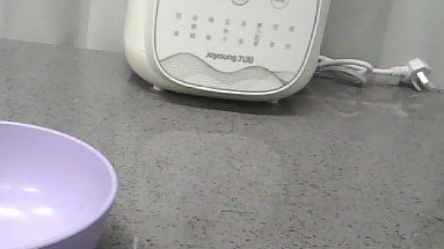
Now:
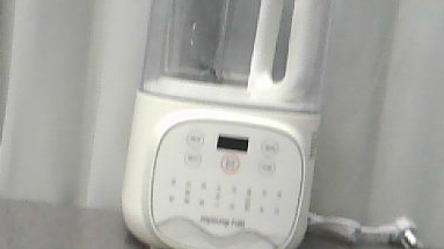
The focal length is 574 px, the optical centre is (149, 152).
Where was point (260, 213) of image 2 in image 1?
[270, 48]
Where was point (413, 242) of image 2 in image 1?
[424, 82]
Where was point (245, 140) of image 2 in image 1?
out of view
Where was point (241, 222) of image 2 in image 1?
[250, 58]
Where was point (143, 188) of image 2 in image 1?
[146, 21]
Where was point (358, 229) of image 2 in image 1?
[369, 69]
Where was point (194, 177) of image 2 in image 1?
[201, 10]
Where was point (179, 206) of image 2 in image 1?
[184, 41]
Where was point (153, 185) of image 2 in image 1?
[157, 17]
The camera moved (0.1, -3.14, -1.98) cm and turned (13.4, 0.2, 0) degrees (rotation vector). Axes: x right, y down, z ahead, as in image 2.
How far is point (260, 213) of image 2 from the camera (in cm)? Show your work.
Same point in image 1: (270, 48)
Lens distortion: small
Corrected for the turn = (270, 48) rotated by (-13.4, -0.2, 0) degrees = (266, 183)
Disparity in y = 183 - 213 = -30 px
Pixels from centre = 183 - 152 = 31 px
Depth = (focal length · move down - pixels from centre · move ahead) / disparity = (574 · (-3.14) - 31 · (-1.98)) / (-30) = (-1802.36 - (-61.38)) / (-30) = -1740.98 / (-30) = 58.0 cm
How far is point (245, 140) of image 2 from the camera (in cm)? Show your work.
Same point in image 1: out of view, so can't triangulate
Depth ≈ 55.9 cm
